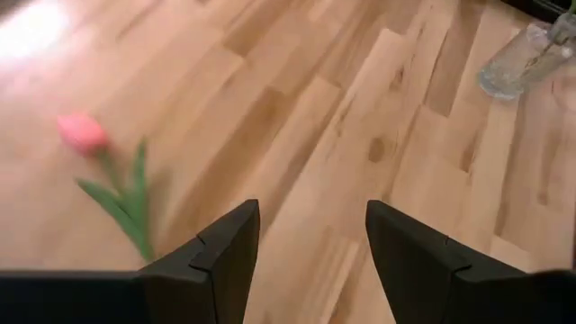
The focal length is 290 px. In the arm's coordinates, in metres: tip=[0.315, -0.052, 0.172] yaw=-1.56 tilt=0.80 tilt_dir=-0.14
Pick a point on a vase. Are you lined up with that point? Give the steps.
Vase: pixel (538, 49)
Where the gripper would land if it went straight down: (270, 267)
Gap right in the picture: about 0.306 m
Gap up in the picture: about 0.242 m
Picture right, in the arm's axes = (cos(yaw), sin(yaw)) = (cos(-1.56), sin(-1.56)) = (0.011, -1.000)
Picture up, in the arm's axes = (-sin(yaw), cos(yaw)) = (1.000, 0.011)
Move = gap right * picture right + gap up * picture up = 0.306 * (0.011, -1.000) + 0.242 * (1.000, 0.011) = (0.245, -0.303) m
Target = tip + move = (0.315, -0.052) + (0.245, -0.303) = (0.560, -0.355) m
Distance to move = sqrt(0.245^2 + (-0.303)^2) = 0.390 m
Lined up (within 0.02 m)? 0.390 >= 0.02, so no
